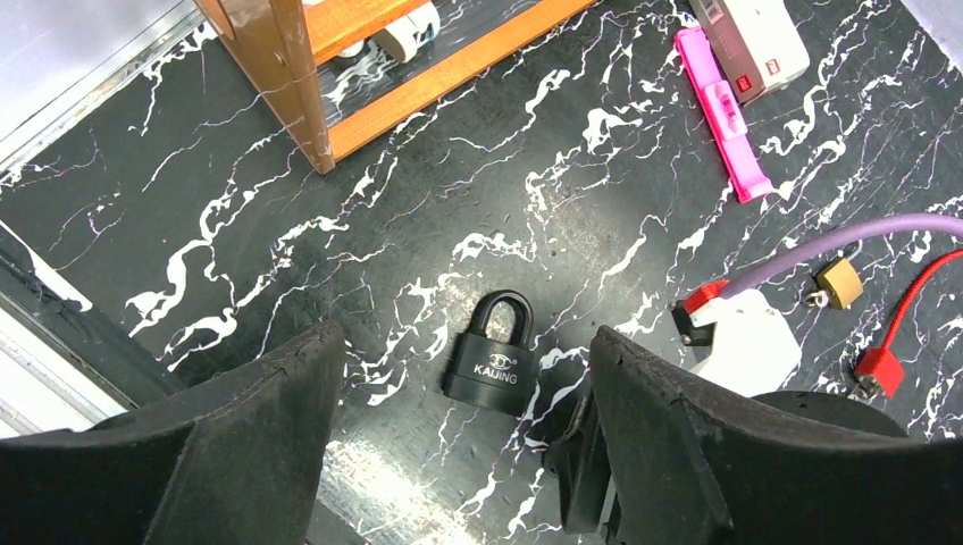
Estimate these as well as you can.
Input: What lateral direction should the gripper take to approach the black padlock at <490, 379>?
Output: Right.
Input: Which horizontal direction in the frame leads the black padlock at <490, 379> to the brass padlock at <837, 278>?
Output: Right.
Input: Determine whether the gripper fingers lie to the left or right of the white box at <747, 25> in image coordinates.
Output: Left.
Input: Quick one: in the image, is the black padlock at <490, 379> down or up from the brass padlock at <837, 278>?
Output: Down.
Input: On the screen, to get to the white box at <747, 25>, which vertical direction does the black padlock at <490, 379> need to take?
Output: Up.
